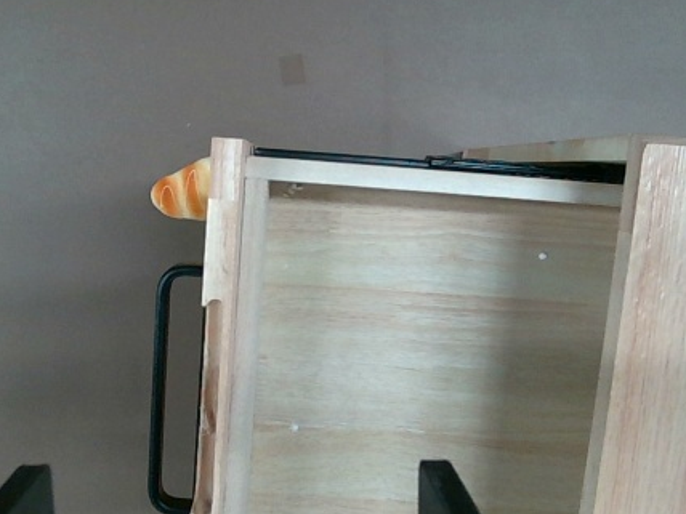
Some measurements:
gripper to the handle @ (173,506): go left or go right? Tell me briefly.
For the handle @ (173,506), it's left.
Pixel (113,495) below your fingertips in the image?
Yes.
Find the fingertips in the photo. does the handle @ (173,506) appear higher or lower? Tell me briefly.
In the photo, the handle @ (173,506) appears lower than the fingertips.
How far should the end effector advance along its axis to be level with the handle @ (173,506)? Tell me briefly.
Still 21.8 centimetres.
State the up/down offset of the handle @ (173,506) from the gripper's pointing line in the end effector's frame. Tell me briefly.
A correction of 15.7 centimetres down.
